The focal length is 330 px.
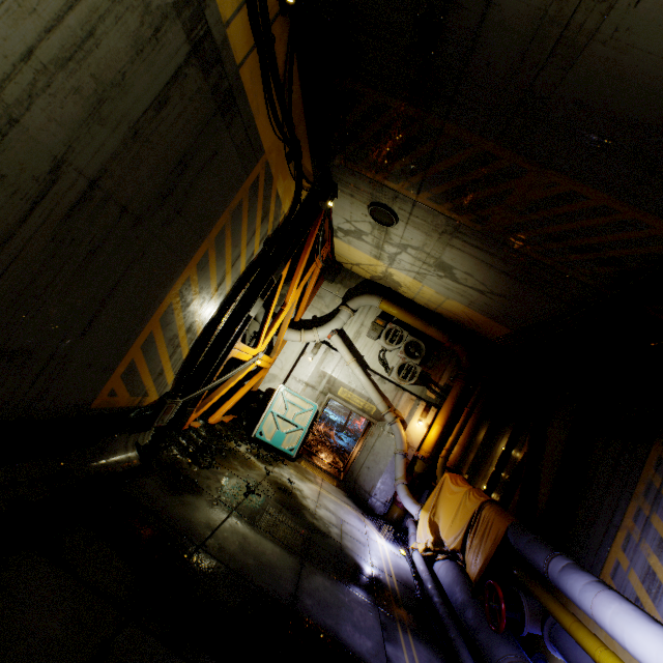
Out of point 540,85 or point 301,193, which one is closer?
point 540,85

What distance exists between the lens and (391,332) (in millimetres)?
12195

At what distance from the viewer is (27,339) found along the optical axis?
315 cm

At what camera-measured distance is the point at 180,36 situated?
2996 millimetres

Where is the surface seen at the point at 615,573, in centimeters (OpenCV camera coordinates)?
(467, 398, 545)

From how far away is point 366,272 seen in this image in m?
12.5

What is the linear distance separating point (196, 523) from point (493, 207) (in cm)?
736

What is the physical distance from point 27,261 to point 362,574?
23.7ft

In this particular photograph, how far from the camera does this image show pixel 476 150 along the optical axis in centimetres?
524

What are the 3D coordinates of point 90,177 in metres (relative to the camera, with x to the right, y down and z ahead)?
(-2.12, -1.35, 2.91)

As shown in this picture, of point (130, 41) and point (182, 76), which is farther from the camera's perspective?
point (182, 76)

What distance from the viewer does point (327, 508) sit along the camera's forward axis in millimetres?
8938

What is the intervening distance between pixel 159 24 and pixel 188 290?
3.13 m

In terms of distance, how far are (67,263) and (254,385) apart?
951cm

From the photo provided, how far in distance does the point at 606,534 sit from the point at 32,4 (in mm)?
9669

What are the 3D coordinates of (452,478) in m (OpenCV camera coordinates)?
(3.58, 4.35, 9.83)

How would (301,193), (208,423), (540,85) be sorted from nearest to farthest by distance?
(540,85), (301,193), (208,423)

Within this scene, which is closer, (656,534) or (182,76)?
(182,76)

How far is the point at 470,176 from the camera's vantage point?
576cm

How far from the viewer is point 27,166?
2459mm

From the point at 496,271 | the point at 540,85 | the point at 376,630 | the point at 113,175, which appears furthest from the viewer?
the point at 496,271

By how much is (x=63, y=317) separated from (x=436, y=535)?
9.34m

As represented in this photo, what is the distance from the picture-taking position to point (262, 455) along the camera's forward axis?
387 inches
